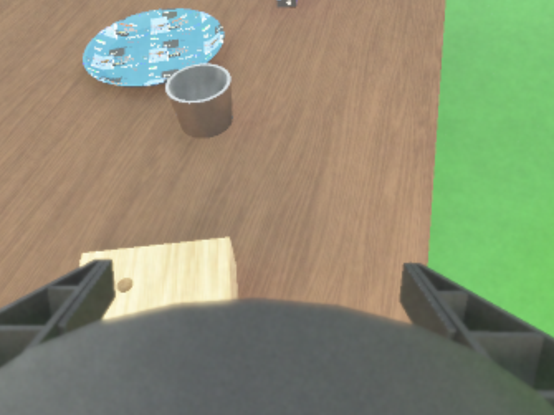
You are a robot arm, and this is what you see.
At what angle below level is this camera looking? 50 degrees
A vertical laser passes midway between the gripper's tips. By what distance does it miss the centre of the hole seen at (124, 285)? 143 mm
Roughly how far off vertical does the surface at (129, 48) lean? 90 degrees
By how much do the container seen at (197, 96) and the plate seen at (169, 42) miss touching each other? 39 mm
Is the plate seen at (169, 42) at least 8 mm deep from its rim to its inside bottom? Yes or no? yes
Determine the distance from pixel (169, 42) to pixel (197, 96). 141 mm
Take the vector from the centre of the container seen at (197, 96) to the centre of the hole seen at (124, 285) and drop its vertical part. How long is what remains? 216 mm
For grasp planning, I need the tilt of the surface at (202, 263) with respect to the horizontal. 0 degrees
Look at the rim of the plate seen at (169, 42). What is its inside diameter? 163 mm
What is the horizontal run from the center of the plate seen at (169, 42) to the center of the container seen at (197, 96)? 153 mm
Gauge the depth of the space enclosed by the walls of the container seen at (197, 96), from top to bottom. 40 mm
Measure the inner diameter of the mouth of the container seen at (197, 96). 57 mm
